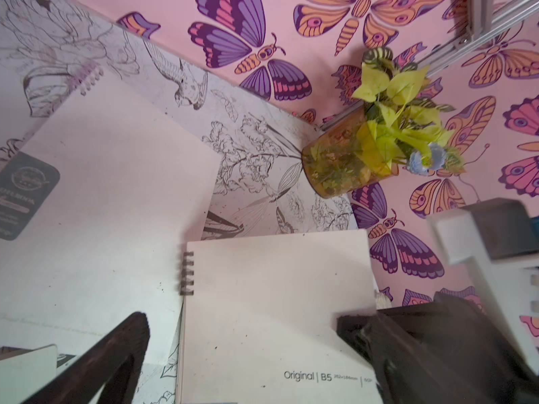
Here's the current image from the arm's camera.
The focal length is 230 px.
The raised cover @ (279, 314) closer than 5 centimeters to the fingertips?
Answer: No
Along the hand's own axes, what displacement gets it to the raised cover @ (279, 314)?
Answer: 1.8 centimeters right, 9.8 centimeters down and 8.0 centimeters forward
